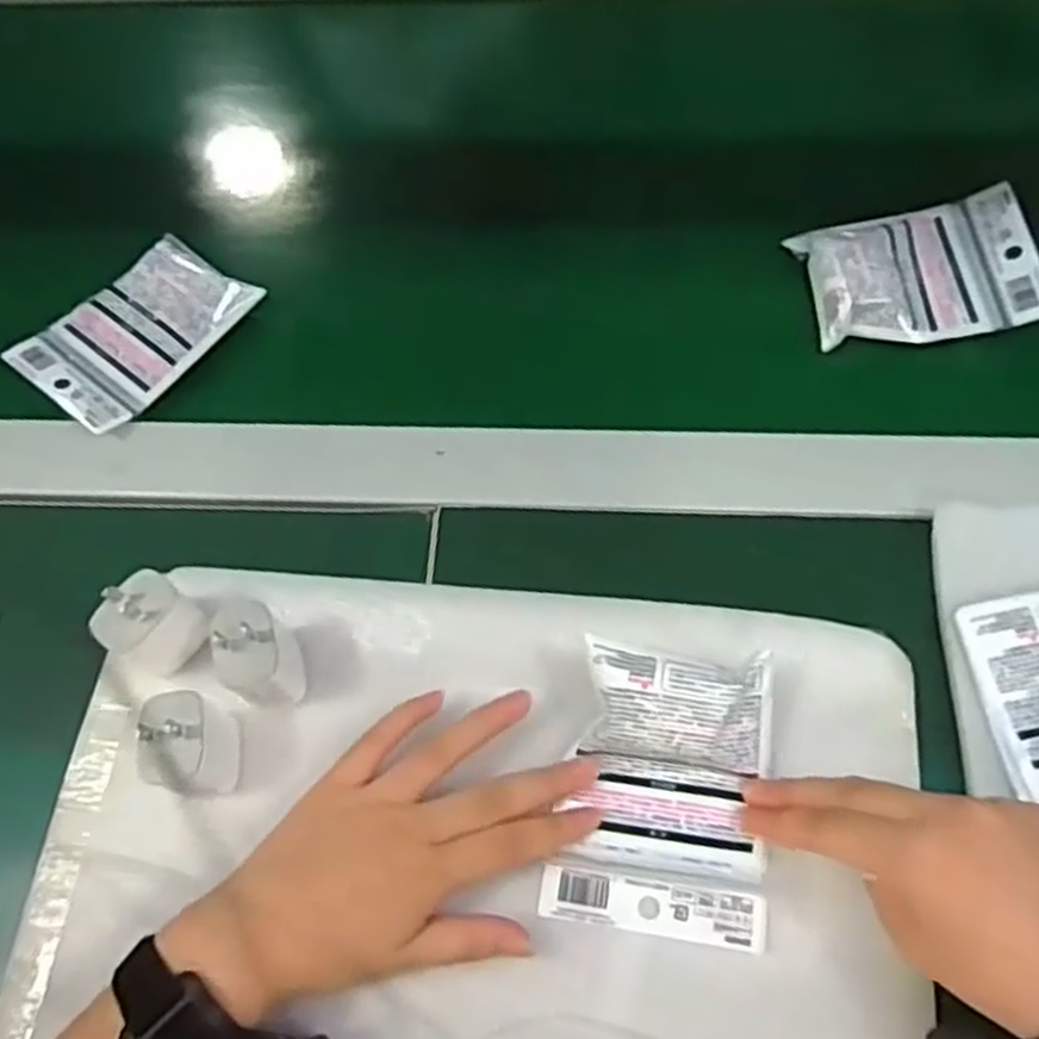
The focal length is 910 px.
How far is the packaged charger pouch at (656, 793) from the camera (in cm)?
40.5
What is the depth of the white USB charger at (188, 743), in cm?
42.4
